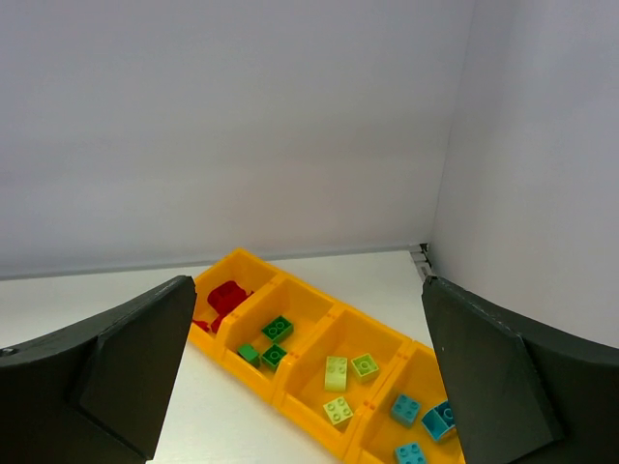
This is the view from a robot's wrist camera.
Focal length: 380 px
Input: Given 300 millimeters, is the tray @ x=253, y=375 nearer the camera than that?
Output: no
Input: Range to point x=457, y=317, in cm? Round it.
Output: Point x=457, y=317 lies at roughly 11 centimeters from the camera.
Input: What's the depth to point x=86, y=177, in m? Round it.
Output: The range from the camera to point x=86, y=177 is 0.71 meters.
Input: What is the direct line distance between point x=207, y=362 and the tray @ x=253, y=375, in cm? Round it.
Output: Point x=207, y=362 and the tray @ x=253, y=375 are 11 centimeters apart.
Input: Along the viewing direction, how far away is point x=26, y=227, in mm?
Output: Point x=26, y=227 has a depth from the camera of 759 millimeters.
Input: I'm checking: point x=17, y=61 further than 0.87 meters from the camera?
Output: no
